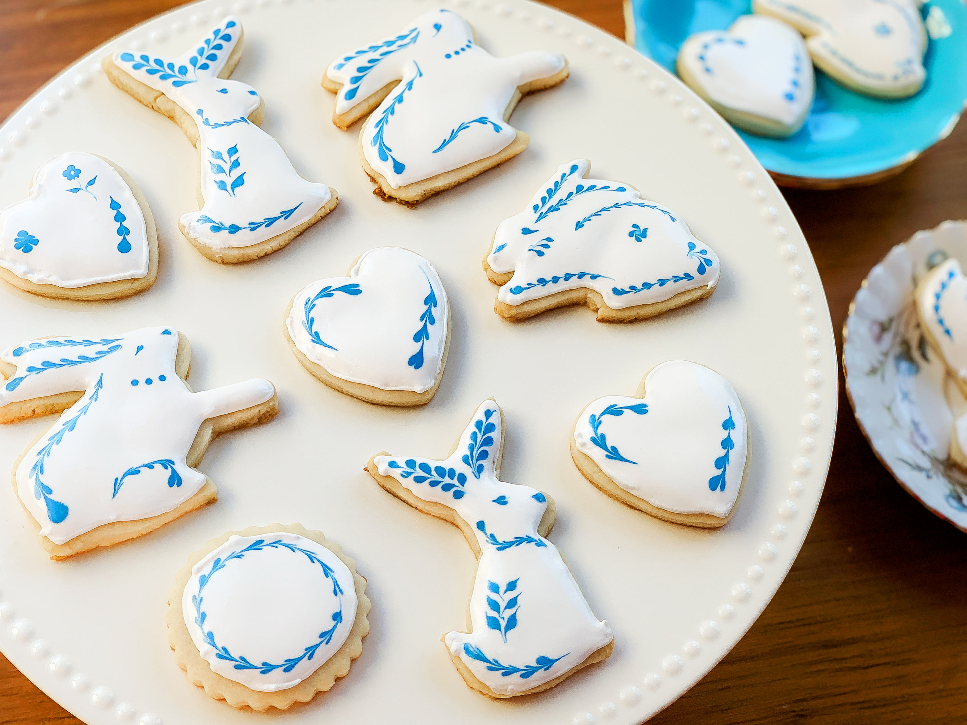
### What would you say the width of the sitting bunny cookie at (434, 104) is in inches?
3.0 inches wide.

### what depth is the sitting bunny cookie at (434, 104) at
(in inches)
16.4 inches or so.

